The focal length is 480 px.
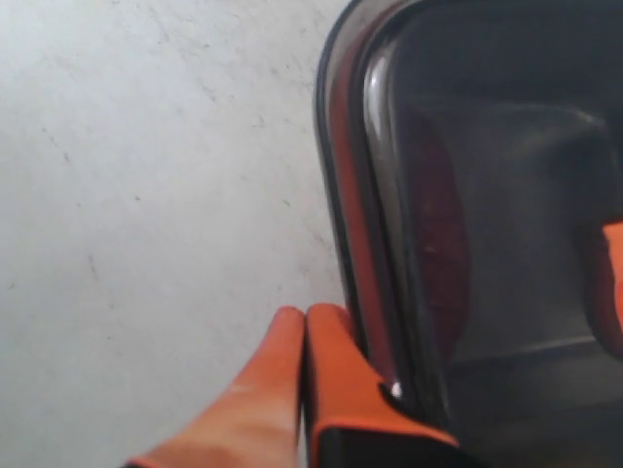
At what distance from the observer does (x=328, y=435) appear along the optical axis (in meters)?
0.07

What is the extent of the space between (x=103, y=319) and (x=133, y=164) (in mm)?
54

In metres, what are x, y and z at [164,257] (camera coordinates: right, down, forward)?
(-0.051, 0.015, 0.168)

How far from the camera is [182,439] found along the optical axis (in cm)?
6.5

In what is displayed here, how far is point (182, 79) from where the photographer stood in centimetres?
18.1

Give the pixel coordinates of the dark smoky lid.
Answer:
(487,195)

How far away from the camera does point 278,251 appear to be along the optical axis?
0.585 feet

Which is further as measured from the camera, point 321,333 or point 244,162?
point 244,162

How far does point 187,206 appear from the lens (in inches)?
6.81

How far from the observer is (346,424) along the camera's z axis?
69 mm

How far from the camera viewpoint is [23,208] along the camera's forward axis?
0.525ft

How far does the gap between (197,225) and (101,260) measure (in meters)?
0.03

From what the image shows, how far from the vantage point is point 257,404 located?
2.94 inches

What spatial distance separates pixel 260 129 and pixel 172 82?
0.119 feet

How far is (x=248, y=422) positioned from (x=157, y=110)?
0.14 meters

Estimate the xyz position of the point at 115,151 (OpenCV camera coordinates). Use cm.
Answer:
(-6.9, -2.2, 17.0)

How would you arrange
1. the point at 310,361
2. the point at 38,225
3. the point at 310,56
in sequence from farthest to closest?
1. the point at 310,56
2. the point at 38,225
3. the point at 310,361
